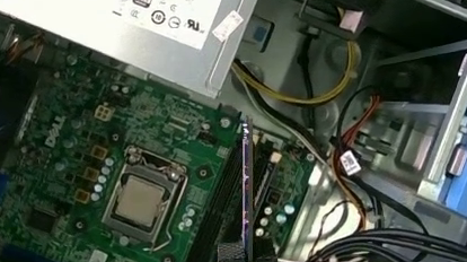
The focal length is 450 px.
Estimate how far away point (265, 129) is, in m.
0.36
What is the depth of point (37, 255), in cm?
34.8
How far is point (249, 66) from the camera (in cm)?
36.5
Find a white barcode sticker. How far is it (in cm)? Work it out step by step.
Location: (227, 26)
Endpoints: (217, 37), (238, 14)
Span in pixels = √((238 - 217)² + (37 - 14)²) = 31 px
Actual span ≈ 1.5 cm
Depth = focal length · actual span / span in pixels = 450 · 1.5 / 31 = 21.8 cm
